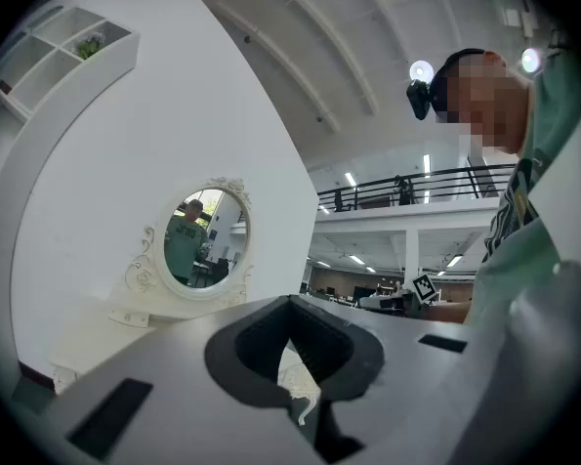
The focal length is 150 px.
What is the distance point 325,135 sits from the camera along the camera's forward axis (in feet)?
14.143

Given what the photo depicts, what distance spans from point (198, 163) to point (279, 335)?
2.829 ft

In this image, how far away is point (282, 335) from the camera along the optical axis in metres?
0.094

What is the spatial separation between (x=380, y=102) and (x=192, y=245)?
5.797 meters

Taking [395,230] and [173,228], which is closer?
[173,228]

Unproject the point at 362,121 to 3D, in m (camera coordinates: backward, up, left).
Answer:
(-3.718, 3.471, -2.318)

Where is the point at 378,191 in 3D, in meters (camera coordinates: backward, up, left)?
(-3.127, 0.937, -2.074)

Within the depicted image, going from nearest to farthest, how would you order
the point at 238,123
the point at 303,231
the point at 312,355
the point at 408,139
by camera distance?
the point at 312,355 < the point at 238,123 < the point at 303,231 < the point at 408,139

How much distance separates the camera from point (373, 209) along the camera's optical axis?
2.850 meters

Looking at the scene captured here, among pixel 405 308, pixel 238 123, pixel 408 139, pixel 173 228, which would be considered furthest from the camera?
pixel 408 139

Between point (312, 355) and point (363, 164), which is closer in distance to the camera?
point (312, 355)

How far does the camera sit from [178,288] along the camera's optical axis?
58.4 centimetres

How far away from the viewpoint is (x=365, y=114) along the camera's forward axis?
354.5 cm

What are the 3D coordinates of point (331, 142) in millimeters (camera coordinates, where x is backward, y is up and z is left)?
(-4408, 3037, -1407)

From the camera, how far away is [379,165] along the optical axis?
4.263 metres

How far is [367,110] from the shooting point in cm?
343.2

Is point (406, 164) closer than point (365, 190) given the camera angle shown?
No

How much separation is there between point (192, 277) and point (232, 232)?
34.7 cm

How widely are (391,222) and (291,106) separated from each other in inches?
171.55

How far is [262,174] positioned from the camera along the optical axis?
97.7cm

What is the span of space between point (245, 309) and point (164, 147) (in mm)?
873

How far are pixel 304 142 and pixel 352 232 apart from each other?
3.616 meters

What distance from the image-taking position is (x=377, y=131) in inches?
143.83
